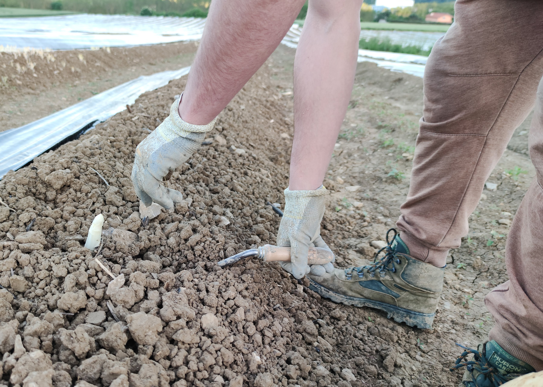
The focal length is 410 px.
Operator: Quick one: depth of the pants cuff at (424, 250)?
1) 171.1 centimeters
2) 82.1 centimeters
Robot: 2)
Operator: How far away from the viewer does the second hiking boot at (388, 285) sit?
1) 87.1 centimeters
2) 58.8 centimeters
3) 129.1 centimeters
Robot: 1)
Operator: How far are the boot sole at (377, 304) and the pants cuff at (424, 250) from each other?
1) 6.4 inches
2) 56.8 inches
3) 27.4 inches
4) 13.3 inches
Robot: 1)
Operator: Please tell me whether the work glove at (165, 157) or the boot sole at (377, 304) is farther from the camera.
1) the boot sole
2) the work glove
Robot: 1)
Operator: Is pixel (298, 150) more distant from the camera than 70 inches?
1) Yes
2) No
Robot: 2)
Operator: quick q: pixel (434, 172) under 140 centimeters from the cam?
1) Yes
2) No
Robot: 1)
